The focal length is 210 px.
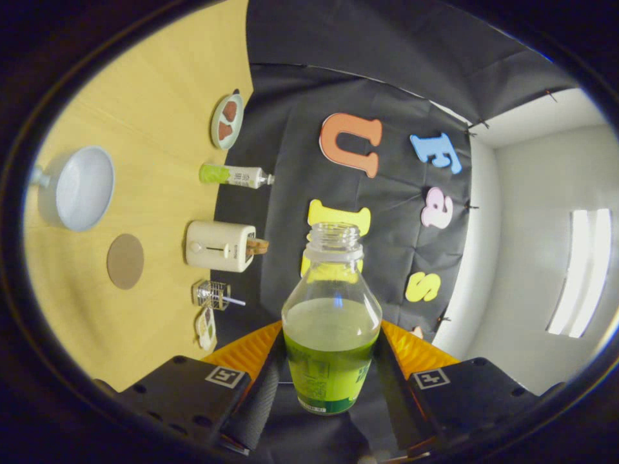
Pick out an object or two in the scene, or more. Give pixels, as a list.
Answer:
- round brown coaster [125,261]
- wooden table [160,77]

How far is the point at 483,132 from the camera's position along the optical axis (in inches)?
35.67

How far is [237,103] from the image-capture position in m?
0.54

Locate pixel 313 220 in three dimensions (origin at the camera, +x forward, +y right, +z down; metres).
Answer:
(0.821, 0.016, -0.051)

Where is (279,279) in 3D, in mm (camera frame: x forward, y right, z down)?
(819, -124, 218)

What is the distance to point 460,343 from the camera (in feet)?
3.52

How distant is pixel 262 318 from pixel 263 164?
727 mm

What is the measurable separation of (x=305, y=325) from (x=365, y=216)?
2.652ft

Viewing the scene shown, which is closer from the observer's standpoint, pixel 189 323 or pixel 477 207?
pixel 189 323

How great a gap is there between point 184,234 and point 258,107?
2.098ft

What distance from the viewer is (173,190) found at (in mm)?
393

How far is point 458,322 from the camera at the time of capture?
1038mm

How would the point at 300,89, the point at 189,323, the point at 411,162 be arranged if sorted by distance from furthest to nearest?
the point at 411,162, the point at 300,89, the point at 189,323

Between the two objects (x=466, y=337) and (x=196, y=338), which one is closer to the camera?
(x=196, y=338)

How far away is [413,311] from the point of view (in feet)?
3.22

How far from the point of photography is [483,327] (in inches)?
37.39

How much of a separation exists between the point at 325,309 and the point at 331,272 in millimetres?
24

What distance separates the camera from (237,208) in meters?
0.75
